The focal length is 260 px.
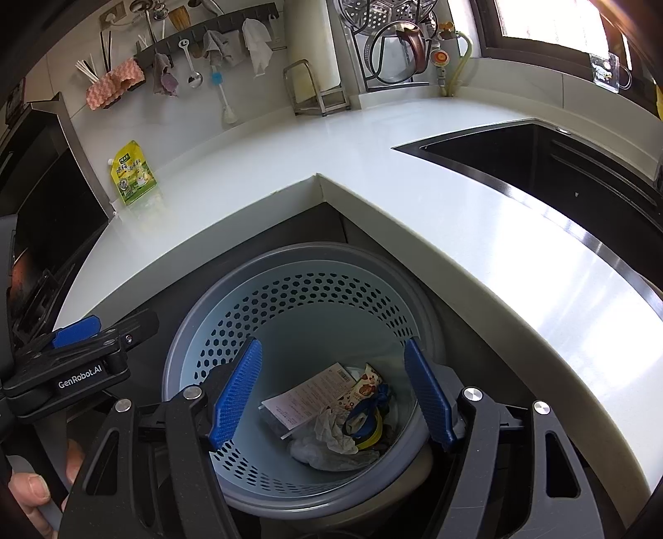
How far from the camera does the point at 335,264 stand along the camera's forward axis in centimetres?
27.8

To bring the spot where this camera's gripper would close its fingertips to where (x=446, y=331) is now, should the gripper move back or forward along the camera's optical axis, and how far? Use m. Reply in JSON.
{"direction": "forward", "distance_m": 0.056}

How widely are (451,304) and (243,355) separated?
125 millimetres

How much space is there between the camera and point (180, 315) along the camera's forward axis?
0.283 metres

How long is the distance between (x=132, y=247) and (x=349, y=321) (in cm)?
33.3

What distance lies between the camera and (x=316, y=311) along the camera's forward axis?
1.138 ft

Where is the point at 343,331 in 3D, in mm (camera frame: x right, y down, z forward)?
(15, 70, 364)

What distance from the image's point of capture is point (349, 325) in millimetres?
347

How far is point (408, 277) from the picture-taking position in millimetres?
214

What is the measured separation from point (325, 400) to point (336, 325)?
0.379 ft

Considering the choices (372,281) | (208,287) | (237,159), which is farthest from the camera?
(237,159)

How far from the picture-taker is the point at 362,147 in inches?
11.50

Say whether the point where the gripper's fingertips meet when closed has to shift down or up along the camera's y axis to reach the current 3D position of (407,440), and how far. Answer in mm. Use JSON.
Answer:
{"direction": "down", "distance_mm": 60}

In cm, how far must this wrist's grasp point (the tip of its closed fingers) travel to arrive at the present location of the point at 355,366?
29.9

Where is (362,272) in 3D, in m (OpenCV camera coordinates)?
(0.031, -0.011, 0.261)

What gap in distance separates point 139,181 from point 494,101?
1.032 meters

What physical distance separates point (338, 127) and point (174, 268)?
363 millimetres

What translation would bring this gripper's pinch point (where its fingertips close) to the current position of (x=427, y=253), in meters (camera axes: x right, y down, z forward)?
(0.057, -0.054, 0.020)

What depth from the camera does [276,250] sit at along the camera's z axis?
0.288 meters

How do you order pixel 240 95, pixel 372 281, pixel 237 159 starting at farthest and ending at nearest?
pixel 240 95 > pixel 237 159 > pixel 372 281

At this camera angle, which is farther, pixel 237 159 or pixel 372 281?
pixel 237 159

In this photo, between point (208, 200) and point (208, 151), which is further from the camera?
point (208, 151)

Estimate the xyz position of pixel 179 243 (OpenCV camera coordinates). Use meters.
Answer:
(-0.162, -0.042, 0.232)

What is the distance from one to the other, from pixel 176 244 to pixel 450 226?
25.6 cm

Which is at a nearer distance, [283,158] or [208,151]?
[283,158]

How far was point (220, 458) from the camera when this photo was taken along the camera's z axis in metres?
0.181

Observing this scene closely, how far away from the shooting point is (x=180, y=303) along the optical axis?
274 millimetres
